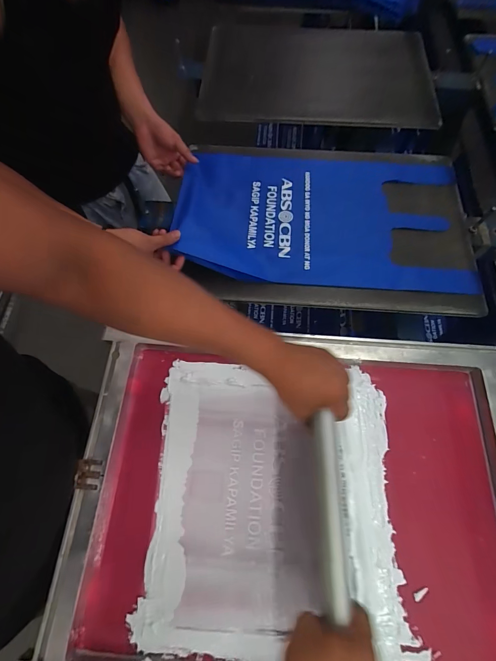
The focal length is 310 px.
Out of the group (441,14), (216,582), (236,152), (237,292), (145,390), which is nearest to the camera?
(216,582)

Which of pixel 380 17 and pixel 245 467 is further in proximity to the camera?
pixel 380 17

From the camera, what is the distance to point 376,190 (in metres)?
0.651

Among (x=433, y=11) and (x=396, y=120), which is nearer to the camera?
(x=396, y=120)

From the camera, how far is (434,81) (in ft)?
2.541

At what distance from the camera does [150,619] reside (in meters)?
0.395

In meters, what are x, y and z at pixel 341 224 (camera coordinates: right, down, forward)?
(0.193, -0.219, 0.635)

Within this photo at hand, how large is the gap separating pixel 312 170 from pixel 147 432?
2.046 ft

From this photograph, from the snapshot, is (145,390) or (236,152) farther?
(236,152)

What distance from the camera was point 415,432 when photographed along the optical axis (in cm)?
48.1

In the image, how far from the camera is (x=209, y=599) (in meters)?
0.404

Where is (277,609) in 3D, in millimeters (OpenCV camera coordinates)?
(38, 363, 398)

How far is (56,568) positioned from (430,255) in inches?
30.78

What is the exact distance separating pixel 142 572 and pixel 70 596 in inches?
3.42

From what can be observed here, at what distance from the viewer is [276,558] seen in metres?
0.421

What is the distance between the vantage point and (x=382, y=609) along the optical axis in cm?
39.5

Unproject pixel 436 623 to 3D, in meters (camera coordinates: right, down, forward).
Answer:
(0.240, 0.374, 0.391)

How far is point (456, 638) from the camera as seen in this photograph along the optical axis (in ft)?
1.270

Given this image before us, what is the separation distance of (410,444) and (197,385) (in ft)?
1.138

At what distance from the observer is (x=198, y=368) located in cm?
52.3

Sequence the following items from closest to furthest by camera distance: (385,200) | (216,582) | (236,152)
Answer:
(216,582) < (385,200) < (236,152)

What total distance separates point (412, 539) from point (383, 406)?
0.181 metres

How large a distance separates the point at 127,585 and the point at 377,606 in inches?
12.99
